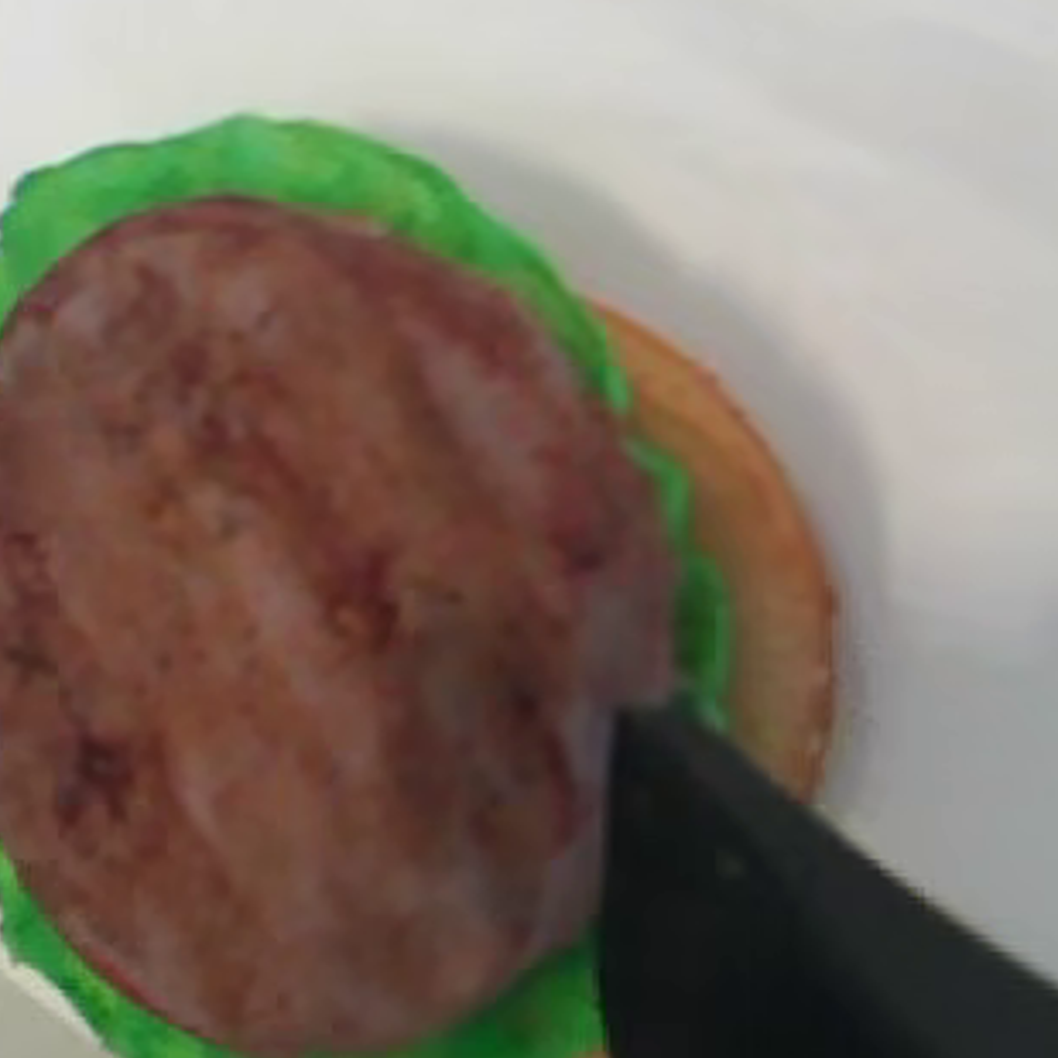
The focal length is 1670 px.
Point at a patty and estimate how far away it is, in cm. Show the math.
Position in the image: (303, 556)
Edges: (160, 1014), (423, 250)
Size in the image = √((423 − 160)² + (1014 − 250)²) = 808 px
Real size ≈ 8.4 cm
Depth = focal length × real size ÷ size in the image = 1670 × 8.4 ÷ 808 = 17.4 cm
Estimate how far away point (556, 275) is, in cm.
17.7
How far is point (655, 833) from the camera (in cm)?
10.6
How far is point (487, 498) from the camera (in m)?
0.152
